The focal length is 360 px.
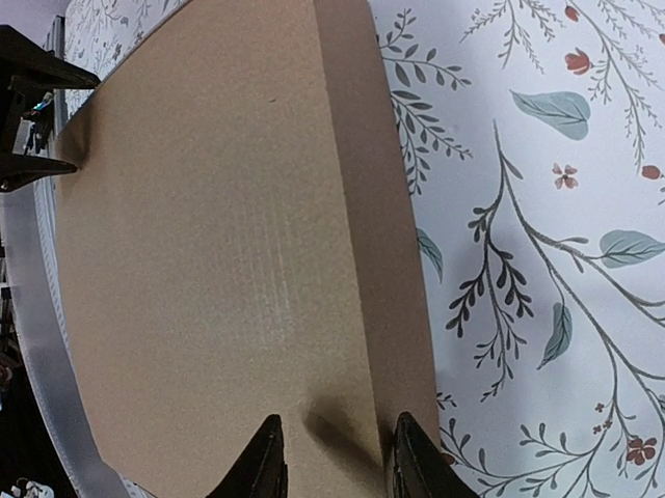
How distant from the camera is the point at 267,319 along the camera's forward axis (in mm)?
103

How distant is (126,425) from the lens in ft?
0.54

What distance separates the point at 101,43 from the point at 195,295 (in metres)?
0.38

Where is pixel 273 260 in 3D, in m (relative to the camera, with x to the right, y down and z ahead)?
(-0.017, 0.004, 0.101)

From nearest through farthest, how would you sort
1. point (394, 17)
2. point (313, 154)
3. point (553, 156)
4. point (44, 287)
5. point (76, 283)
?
point (313, 154), point (553, 156), point (394, 17), point (76, 283), point (44, 287)

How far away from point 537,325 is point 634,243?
5.1cm

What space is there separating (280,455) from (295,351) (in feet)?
0.10

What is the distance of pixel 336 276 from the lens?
9.2 cm

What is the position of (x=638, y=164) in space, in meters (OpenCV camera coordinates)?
(0.117, -0.032, 0.098)

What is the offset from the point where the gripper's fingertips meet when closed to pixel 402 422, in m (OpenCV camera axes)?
(0.017, -0.007, -0.009)

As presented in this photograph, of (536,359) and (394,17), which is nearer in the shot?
(536,359)

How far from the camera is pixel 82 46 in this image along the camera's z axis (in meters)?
0.33

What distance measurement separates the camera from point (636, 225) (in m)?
0.10

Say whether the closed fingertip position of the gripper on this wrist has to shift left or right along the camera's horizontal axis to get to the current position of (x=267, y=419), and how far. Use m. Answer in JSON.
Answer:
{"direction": "left", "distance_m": 0.019}

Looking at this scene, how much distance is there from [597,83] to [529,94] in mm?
31

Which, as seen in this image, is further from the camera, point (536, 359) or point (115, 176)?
point (115, 176)

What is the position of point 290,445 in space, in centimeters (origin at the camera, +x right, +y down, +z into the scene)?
(-1.4, 6.5, 10.3)

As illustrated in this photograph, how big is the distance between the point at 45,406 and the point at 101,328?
0.62 meters

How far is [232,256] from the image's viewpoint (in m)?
0.11

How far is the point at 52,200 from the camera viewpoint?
0.36 metres

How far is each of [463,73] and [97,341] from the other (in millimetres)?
237

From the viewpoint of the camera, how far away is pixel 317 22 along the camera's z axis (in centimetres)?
9.3

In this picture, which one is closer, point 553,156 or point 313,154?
point 313,154

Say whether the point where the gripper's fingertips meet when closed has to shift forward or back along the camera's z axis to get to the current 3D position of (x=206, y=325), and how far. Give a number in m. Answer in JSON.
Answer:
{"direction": "forward", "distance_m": 0.024}

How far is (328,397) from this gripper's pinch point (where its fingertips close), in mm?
10

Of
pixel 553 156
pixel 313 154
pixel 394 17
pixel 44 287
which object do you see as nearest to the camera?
pixel 313 154

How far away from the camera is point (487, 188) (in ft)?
0.43
